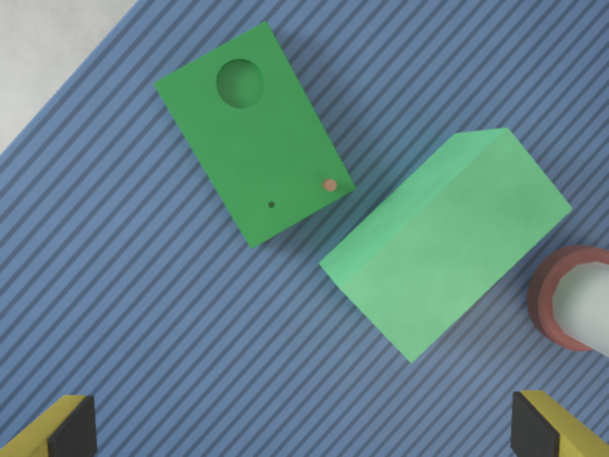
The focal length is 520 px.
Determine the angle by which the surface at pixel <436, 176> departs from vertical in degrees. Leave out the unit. 0
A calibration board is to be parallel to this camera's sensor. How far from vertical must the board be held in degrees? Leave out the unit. 79
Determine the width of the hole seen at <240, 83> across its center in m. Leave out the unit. 0.03
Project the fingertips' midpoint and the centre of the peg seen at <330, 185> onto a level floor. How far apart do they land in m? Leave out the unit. 0.07
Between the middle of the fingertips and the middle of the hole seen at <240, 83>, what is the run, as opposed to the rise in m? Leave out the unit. 0.11
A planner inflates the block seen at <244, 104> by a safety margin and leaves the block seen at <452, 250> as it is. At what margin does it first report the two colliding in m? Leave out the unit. 0.03
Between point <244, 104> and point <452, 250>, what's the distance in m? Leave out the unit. 0.18
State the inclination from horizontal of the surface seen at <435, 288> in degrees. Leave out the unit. 0
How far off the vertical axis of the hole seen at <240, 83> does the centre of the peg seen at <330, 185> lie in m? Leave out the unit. 0.10
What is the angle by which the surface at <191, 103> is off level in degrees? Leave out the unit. 0
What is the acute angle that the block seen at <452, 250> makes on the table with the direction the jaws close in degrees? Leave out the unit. 43
